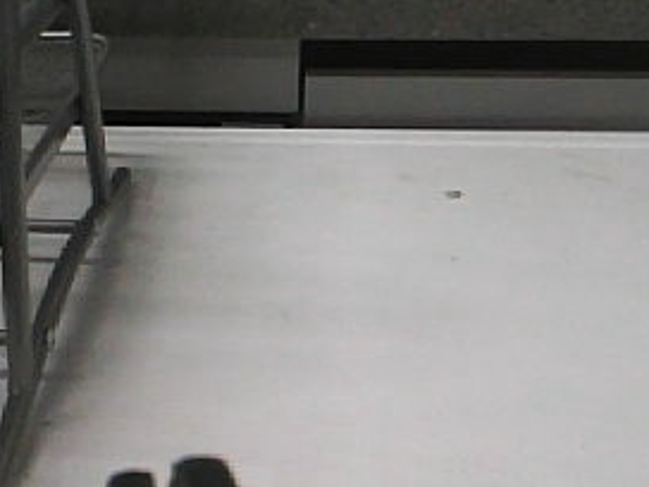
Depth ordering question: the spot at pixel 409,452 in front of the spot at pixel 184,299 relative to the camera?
yes

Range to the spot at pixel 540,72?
69.3cm

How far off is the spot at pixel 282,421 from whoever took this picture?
44.2cm

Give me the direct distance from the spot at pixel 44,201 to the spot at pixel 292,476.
24.3cm

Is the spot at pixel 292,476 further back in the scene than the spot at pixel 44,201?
no

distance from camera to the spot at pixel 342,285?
53.6cm

